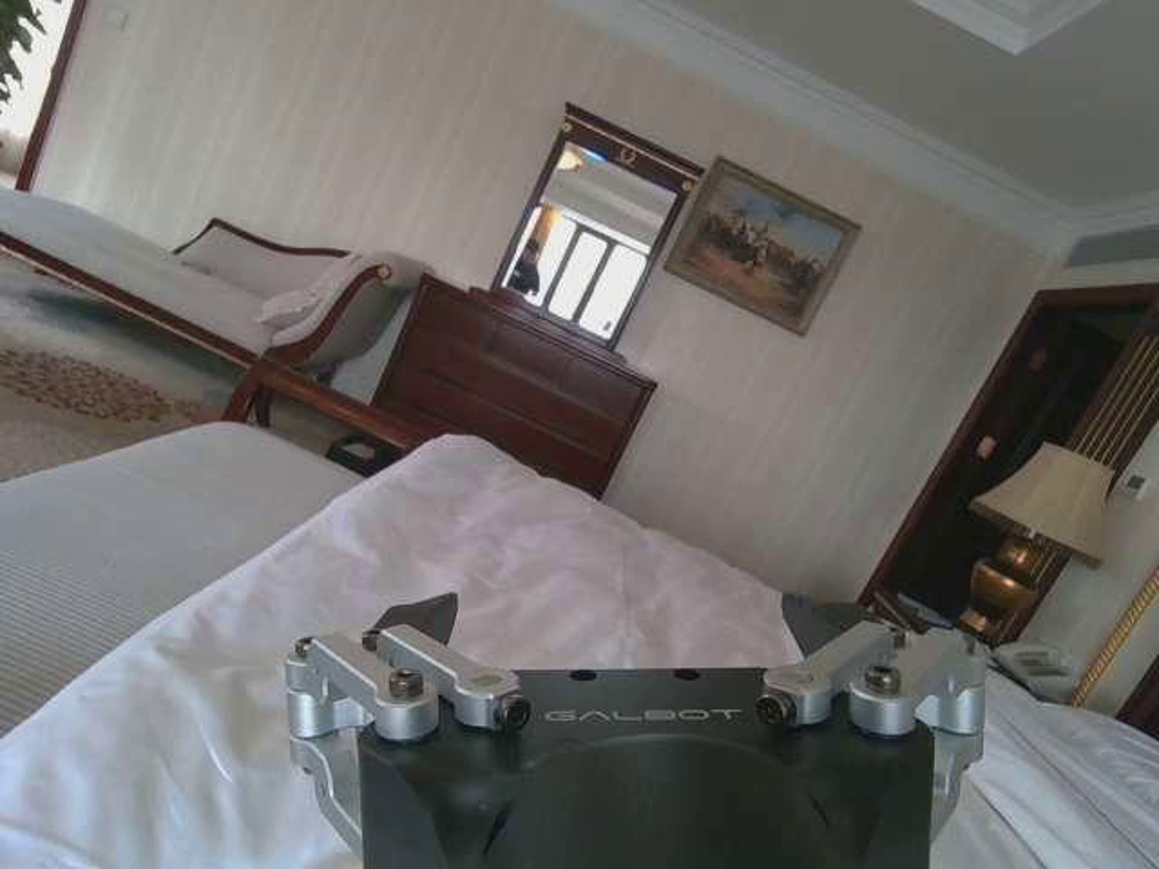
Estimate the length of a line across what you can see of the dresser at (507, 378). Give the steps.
Real size ≈ 115.0 cm
Edge pixels: (401, 335), (632, 430)
Apparent size = √((632 − 401)² + (430 − 335)²) = 250 px
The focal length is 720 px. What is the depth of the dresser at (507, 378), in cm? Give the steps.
Distance from the camera = focal length × real size / apparent size = 720 × 115.0 / 250 = 331.2 cm
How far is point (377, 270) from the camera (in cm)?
291.9
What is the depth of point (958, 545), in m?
3.58
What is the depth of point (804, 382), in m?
3.71
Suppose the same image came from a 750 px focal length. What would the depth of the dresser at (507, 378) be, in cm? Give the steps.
Distance from the camera = focal length × real size / apparent size = 750 × 115.0 / 250 = 345.0 cm
